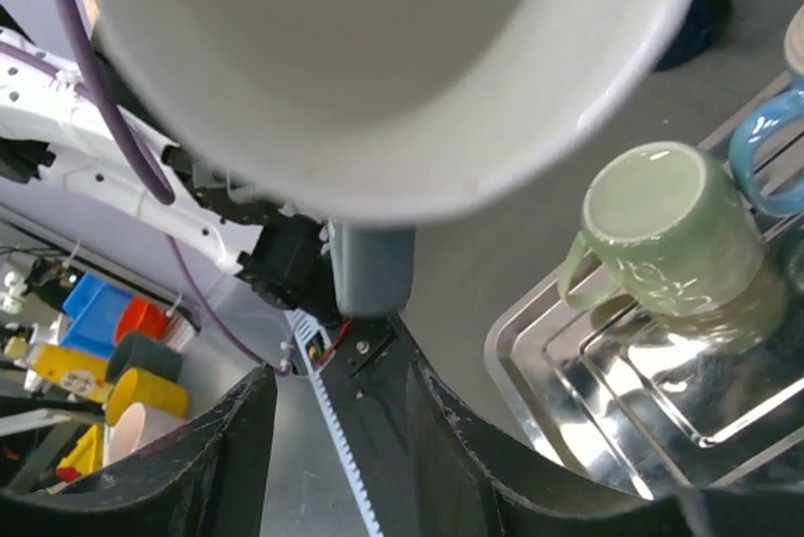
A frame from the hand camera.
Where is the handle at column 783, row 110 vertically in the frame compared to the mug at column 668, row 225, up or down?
up

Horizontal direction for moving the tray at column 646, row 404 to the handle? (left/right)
right

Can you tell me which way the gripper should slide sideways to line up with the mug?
right

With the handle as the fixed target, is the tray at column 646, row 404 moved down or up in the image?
up

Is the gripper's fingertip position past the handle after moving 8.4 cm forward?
No.

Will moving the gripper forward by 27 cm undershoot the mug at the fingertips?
No.

